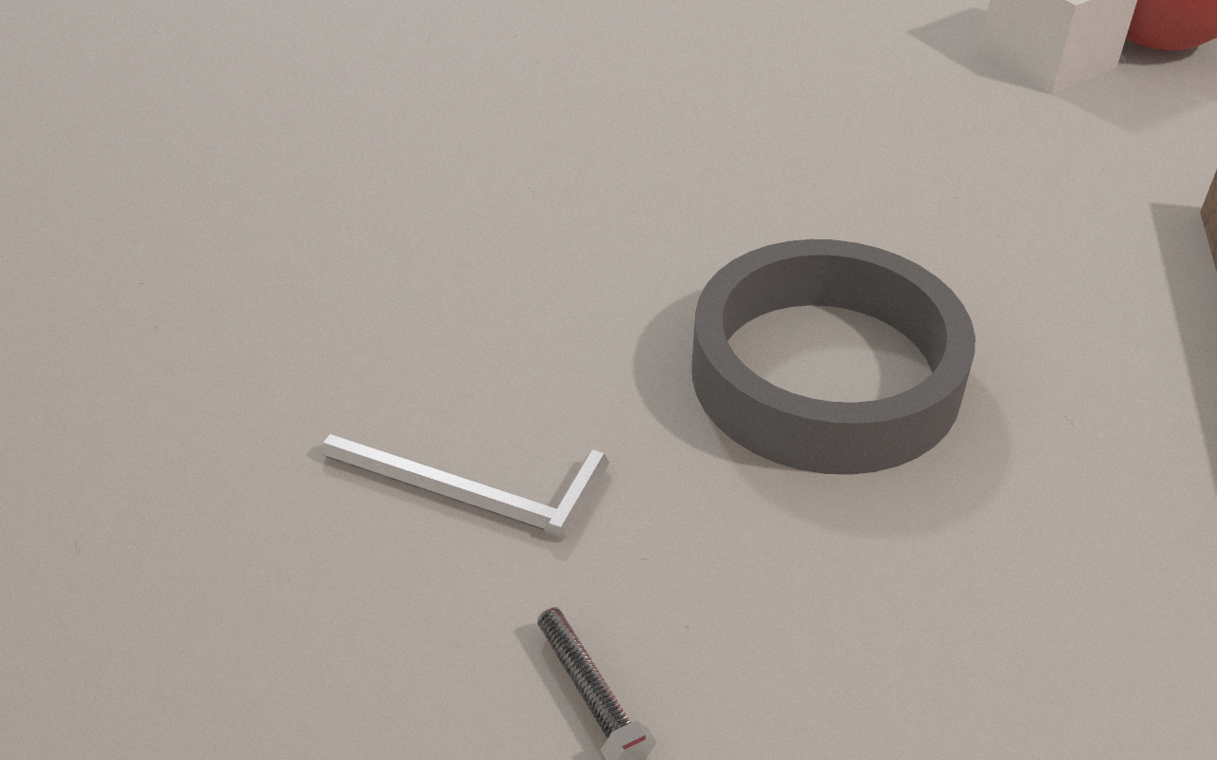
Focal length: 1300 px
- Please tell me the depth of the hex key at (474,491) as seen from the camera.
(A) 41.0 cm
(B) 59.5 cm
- (A)
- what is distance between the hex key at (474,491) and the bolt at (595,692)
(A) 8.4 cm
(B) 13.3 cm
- (A)
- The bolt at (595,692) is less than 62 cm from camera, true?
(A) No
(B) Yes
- (B)
